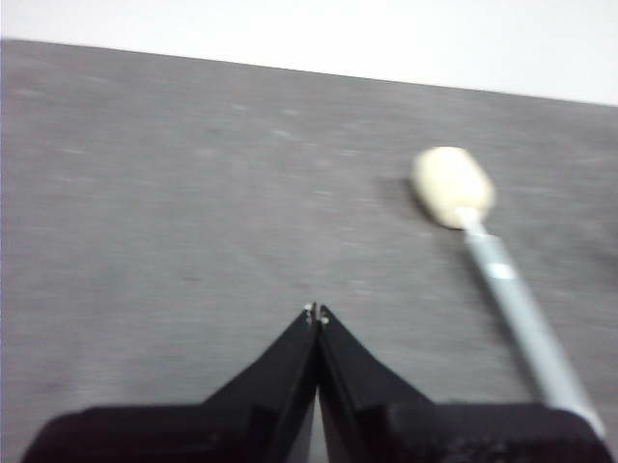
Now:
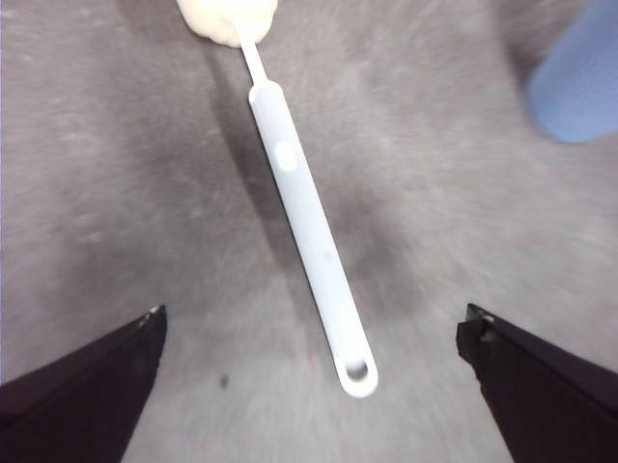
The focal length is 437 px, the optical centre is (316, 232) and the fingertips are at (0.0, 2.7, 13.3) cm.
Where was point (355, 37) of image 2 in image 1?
[530, 239]
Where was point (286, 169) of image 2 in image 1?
[501, 277]
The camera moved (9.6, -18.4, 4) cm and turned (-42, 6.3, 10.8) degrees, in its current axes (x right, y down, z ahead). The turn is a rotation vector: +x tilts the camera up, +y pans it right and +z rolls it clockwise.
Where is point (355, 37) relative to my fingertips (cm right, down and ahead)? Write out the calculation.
Same point in image 1: (530, 239)
Lens distortion: small
Without the rotation = (530, 239) rotated by (42, -6.3, -10.8) degrees = (496, -193)
Parallax in y = -193 − 37 = -230 px
Pixels from centre = -193 − 232 = -425 px
Depth = (focal length × move down − pixels from centre × move ahead) / parallax = (437 × (-18.4) − (-425) × 4) / (-230) = (-8040.8 − (-1700)) / (-230) = -6340.8 / (-230) = 27.6 cm
Right of the camera = (x − centre x) × depth / focal length = (355 − 316) × 27.6 / 437 = 2.5 cm
Down from the camera = (y − centre y) × depth / focal length = (37 − 232) × 27.6 / 437 = -12.3 cm
Offset = (right, down, depth) − fingertips = (2.5, -12.3, 27.6) − (0.0, 2.7, 13.3) = (2.5, -15.0, 14.3) cm
Between the fingers? no
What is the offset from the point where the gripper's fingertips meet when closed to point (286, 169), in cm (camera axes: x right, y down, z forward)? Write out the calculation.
Same point in image 1: (501, 277)
Lens distortion: small
Without the rotation = (501, 277) rotated by (42, -6.3, -10.8) degrees = (455, -123)
Parallax in y = -123 − 169 = -292 px
Pixels from centre = -123 − 232 = -355 px
Depth = (focal length × move down − pixels from centre × move ahead) / parallax = (437 × (-18.4) − (-355) × 4) / (-292) = (-8040.8 − (-1420)) / (-292) = -6620.8 / (-292) = 22.7 cm
Right of the camera = (x − centre x) × depth / focal length = (286 − 316) × 22.7 / 437 = -1.6 cm
Down from the camera = (y − centre y) × depth / focal length = (169 − 232) × 22.7 / 437 = -3.3 cm
Offset = (right, down, depth) − fingertips = (-1.6, -3.3, 22.7) − (0.0, 2.7, 13.3) = (-1.6, -6.0, 9.4) cm
Between the fingers? no
